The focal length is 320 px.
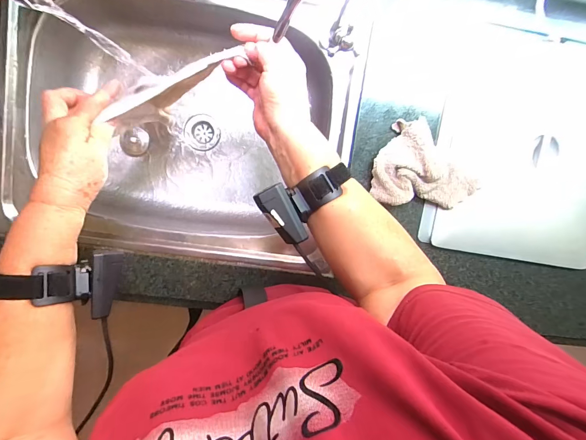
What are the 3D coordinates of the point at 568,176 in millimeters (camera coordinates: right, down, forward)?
(484, -76, 566)

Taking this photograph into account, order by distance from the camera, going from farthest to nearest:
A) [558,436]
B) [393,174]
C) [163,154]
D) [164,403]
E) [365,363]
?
[163,154] → [393,174] → [164,403] → [365,363] → [558,436]

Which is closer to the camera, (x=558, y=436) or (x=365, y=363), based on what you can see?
(x=558, y=436)

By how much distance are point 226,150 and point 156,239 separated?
0.206 meters

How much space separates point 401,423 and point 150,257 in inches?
15.95

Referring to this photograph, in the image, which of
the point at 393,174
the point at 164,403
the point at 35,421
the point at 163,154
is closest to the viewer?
the point at 164,403

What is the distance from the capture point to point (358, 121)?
0.467 meters

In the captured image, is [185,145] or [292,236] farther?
[185,145]

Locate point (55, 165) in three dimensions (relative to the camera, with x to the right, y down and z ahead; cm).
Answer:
(-22.6, -5.2, 30.7)

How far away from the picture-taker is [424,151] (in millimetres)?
438

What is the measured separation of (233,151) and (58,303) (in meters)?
0.370

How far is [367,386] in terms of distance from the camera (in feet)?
0.649

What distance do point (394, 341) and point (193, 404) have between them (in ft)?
0.502

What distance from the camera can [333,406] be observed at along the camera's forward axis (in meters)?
0.199

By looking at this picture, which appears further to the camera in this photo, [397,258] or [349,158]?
[349,158]

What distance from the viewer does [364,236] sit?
327mm

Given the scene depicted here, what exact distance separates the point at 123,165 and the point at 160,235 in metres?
0.180

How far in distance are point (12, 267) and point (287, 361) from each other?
0.253 metres

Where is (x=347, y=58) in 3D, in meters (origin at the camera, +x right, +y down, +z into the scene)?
(0.077, -0.230, 0.456)

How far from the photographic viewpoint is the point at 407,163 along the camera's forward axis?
44.8 centimetres

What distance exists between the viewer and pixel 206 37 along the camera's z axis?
54.0cm

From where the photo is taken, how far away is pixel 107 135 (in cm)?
34.9

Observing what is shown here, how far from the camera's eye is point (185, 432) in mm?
214
